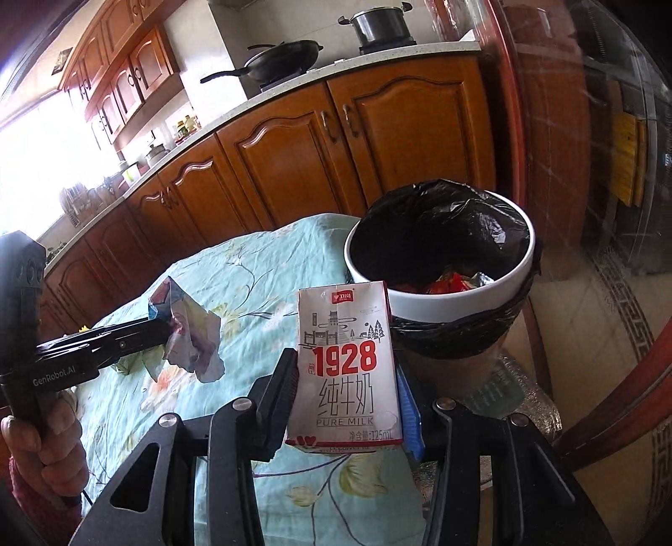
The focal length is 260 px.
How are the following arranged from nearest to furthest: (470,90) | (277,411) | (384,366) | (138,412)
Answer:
(277,411) → (384,366) → (138,412) → (470,90)

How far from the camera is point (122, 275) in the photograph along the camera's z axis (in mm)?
1103

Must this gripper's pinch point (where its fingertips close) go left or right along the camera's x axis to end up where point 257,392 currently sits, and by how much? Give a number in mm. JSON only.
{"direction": "left", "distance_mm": 31}

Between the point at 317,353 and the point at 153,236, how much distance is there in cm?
160.9

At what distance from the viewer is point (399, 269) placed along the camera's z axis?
351 mm

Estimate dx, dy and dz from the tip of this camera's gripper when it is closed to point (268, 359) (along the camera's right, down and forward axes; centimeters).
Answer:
(-6.9, 3.0, 10.1)

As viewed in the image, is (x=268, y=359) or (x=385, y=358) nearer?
(x=385, y=358)

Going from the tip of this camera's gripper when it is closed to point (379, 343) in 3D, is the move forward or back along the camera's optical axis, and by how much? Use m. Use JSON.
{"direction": "back", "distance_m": 0.021}

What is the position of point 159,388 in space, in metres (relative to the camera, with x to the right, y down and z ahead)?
(-0.224, 0.123, 0.244)

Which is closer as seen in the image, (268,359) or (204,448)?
(204,448)

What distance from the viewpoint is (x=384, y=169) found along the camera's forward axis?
2.469 ft

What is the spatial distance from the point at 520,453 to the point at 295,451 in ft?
0.492

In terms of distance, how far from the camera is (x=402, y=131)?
652 millimetres

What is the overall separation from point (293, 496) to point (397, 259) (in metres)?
0.301

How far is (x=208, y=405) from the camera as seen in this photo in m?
0.204

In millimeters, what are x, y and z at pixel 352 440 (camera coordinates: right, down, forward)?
(4, 56, 83)

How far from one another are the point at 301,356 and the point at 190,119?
1.773m

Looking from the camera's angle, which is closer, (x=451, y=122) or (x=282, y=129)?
(x=451, y=122)

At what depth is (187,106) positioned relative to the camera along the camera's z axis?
1133 millimetres

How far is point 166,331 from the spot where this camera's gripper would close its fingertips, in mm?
120

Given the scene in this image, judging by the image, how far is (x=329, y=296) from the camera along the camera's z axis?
0.129 meters

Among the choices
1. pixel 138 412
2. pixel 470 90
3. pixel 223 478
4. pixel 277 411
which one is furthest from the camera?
pixel 470 90

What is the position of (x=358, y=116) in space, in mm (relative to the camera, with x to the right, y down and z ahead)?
(51, -511, 648)

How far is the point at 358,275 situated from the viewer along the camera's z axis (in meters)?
0.229

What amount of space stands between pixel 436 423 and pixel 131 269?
5.541 feet

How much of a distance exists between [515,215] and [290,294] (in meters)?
0.265

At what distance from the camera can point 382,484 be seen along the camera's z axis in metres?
0.122
